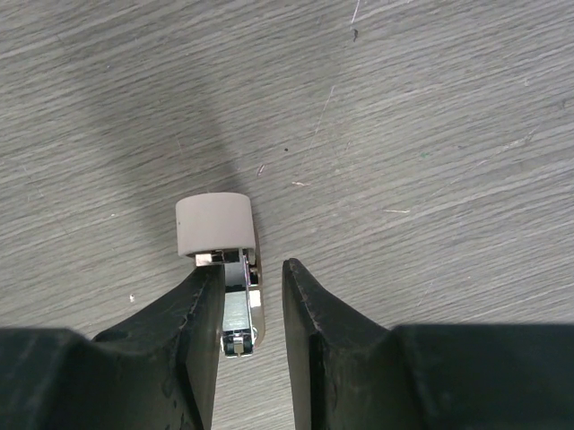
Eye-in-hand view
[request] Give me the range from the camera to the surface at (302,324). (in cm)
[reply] 8.5 centimetres
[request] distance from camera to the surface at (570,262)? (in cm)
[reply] 20.5 centimetres
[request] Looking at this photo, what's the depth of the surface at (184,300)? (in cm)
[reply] 9.6 centimetres
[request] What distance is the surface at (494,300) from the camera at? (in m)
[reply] 0.206 metres
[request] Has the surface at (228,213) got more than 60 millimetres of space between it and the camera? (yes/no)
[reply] yes
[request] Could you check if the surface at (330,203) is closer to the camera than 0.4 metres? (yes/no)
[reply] yes
